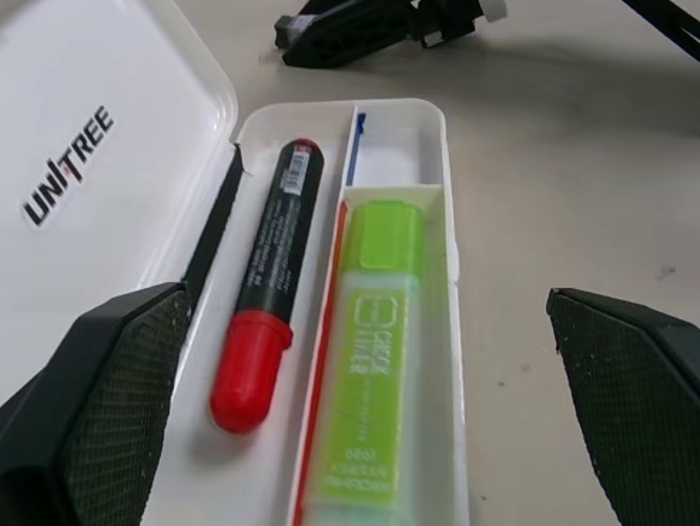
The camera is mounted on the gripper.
Q1. How far off is the flat lime-green highlighter at (x=371, y=368) from whoever took this picture?
A1. Approximately 14.7cm

Q2. Camera-to-pixel (x=257, y=388) range?
A2. Approximately 15.1cm

Q3. Farther one, pixel (x=186, y=220) or the black barrel at (x=265, y=285)?
A3. Pixel (x=186, y=220)

Q4. Quick one: depth of pixel (x=254, y=254)?
A4. Approximately 18.4cm

Q5. Which is the closer of the two, pixel (x=371, y=395) or pixel (x=117, y=339)?
A5. Pixel (x=117, y=339)

Q6. camera to pixel (x=290, y=167) longer than camera to pixel (x=134, y=372)?
A6. Yes

